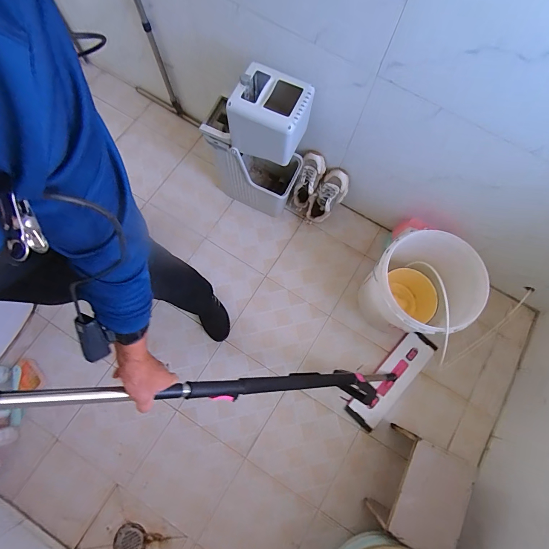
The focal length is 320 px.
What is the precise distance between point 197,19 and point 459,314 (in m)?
1.181

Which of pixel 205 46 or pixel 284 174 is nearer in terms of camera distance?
pixel 205 46

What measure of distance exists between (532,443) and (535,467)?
7.6 cm

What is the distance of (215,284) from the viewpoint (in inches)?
50.12

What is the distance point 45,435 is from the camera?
3.718 ft

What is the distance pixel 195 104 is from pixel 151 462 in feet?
4.661

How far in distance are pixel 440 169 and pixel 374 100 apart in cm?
28.5

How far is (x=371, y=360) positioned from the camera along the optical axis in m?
1.245

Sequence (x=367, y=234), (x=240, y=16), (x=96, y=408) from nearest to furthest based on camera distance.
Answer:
(x=240, y=16), (x=96, y=408), (x=367, y=234)

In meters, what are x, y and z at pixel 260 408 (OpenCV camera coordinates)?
(-0.053, 0.498, 1.200)

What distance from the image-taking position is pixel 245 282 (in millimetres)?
1303

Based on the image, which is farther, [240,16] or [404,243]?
[404,243]

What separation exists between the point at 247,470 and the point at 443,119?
1.258 metres

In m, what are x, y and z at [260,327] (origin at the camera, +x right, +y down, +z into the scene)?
(-0.057, 0.213, 1.282)

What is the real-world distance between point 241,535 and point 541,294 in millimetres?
1390

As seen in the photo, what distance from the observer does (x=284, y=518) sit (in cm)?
110.5

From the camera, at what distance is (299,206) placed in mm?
1323

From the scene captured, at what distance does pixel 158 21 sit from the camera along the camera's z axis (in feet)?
3.502

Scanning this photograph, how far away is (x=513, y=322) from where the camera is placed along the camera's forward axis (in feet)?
4.236

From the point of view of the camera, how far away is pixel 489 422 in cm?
119.6

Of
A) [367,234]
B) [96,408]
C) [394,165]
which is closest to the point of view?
[394,165]

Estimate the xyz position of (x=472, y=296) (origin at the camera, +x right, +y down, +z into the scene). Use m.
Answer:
(0.572, 0.065, 0.929)

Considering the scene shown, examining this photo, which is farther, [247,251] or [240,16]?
[247,251]
